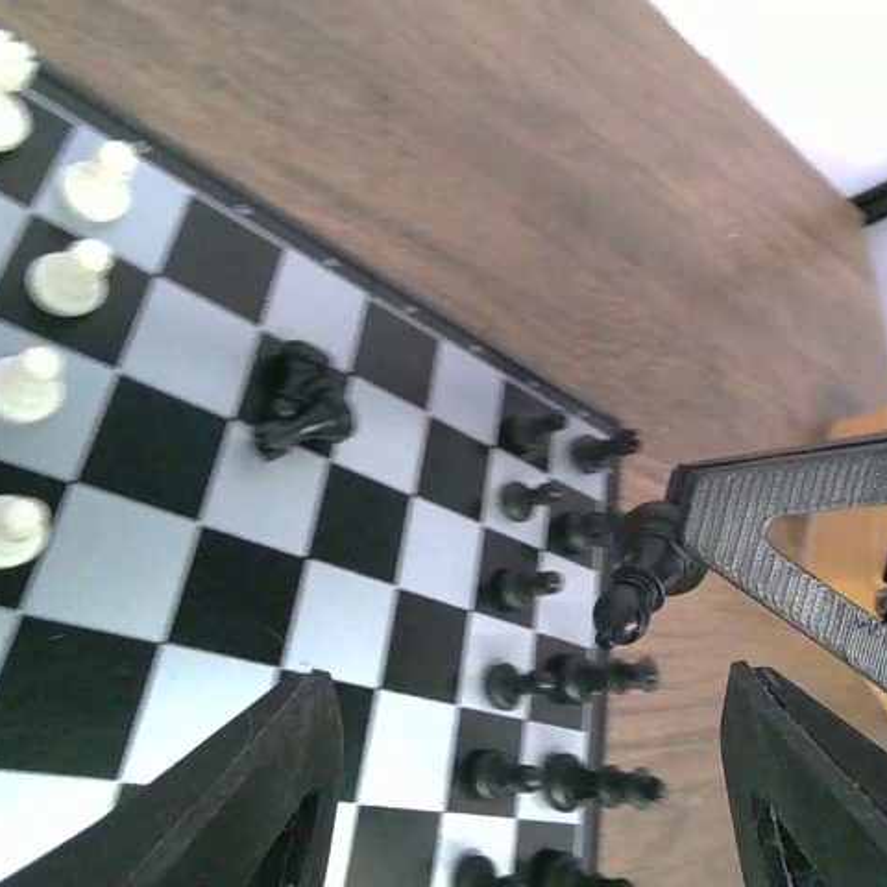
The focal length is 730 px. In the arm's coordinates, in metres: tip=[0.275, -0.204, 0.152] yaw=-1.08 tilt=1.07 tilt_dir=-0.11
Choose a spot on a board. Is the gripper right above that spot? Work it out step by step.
Board: at (202, 571)
Spot straight below the gripper: (170, 726)
Gap right in the image: about 0.002 m
Gap up in the image: about 0.038 m
Image right, in the arm's axes = (cos(yaw), sin(yaw)) = (cos(-1.08), sin(-1.08)) = (0.471, -0.882)
Image up, in the arm's axes = (-sin(yaw), cos(yaw)) = (0.882, 0.471)
Move = gap right * image right + gap up * image up = 0.002 * (0.471, -0.882) + 0.038 * (0.882, 0.471) = (0.034, 0.016) m
Target = tip + move = (0.275, -0.204) + (0.034, 0.016) = (0.309, -0.188) m
Length of the move = sqrt(0.034^2 + 0.016^2) = 0.038 m
Lined up (within 0.02 m)? 0.038 >= 0.02, so no
